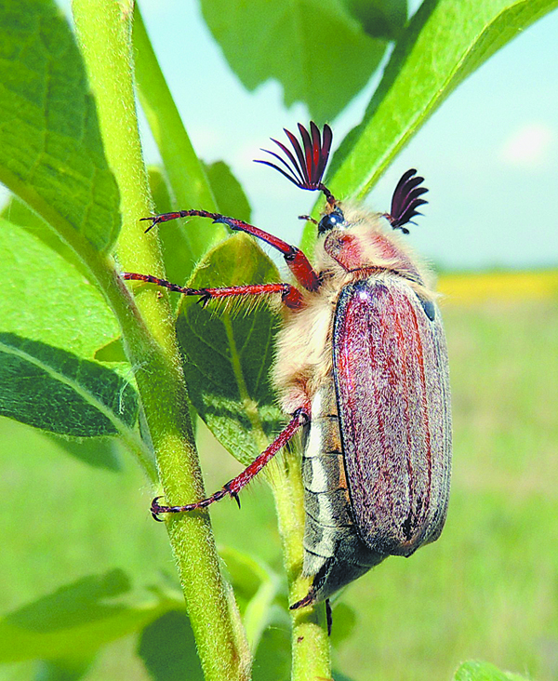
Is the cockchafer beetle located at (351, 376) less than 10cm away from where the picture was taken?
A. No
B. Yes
B
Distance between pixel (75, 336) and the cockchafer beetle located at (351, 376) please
19mm.
